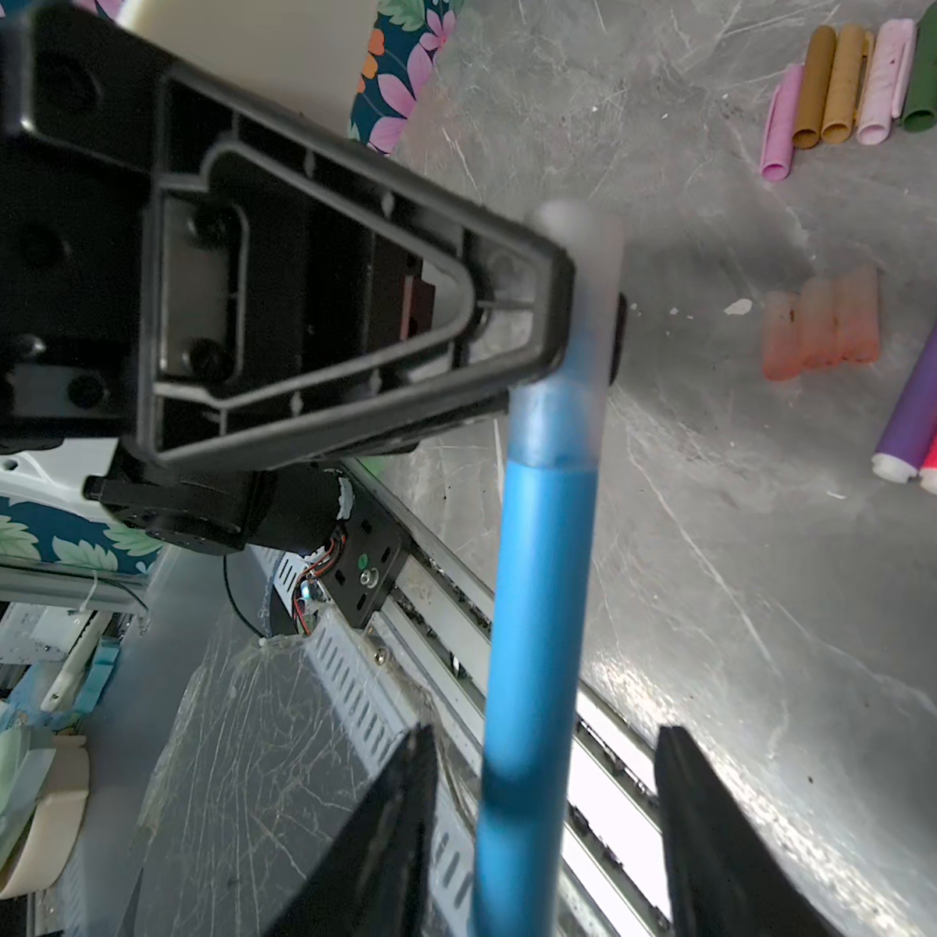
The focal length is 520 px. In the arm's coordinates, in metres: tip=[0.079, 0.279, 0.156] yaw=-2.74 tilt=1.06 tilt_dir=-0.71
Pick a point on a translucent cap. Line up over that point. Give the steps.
Translucent cap: pixel (581, 301)
Spot straight below the gripper: (532, 751)
Offset right in the picture ≈ 0.034 m
Offset up in the picture ≈ 0.059 m
Picture right, in the arm's axes = (cos(yaw), sin(yaw)) = (cos(-2.74), sin(-2.74)) = (-0.920, -0.391)
Picture up, in the arm's axes = (-sin(yaw), cos(yaw)) = (0.391, -0.920)
Move = offset right * picture right + offset up * picture up = 0.034 * (-0.920, -0.391) + 0.059 * (0.391, -0.920) = (-0.008, -0.068) m
Goal = tip + move = (0.079, 0.279) + (-0.008, -0.068) = (0.071, 0.211) m
Distance to move = sqrt((-0.008)^2 + (-0.068)^2) = 0.068 m
Already lined up (within 0.02 m)? 0.068 >= 0.02, so no
